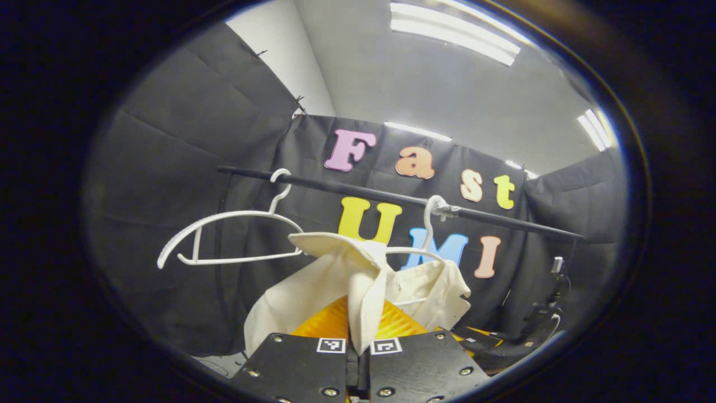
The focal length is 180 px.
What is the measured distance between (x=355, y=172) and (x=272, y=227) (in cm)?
60.1

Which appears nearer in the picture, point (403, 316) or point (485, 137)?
point (403, 316)

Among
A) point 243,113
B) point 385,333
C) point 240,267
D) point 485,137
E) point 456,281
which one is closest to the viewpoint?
point 385,333

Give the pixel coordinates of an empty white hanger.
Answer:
(224, 238)

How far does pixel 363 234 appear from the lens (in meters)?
0.903

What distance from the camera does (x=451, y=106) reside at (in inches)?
73.93

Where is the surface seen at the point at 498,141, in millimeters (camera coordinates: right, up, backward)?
(2252, 1143, -2036)

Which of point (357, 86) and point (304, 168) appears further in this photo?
point (357, 86)

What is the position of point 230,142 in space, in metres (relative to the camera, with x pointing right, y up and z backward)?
(-0.647, 0.360, -0.690)

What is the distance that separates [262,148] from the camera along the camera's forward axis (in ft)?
3.059

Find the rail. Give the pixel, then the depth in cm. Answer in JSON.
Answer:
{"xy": [363, 193], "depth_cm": 28.8}

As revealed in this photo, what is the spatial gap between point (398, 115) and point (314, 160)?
217.4cm

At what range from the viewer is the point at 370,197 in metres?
0.287

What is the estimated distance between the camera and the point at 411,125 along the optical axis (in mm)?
2629

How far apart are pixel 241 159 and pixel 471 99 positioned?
2.599 m

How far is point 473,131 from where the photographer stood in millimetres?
2131

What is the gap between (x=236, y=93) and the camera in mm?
597

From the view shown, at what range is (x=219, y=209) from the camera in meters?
0.335

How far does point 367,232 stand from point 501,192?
3.140 ft

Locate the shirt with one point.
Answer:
[366, 291]
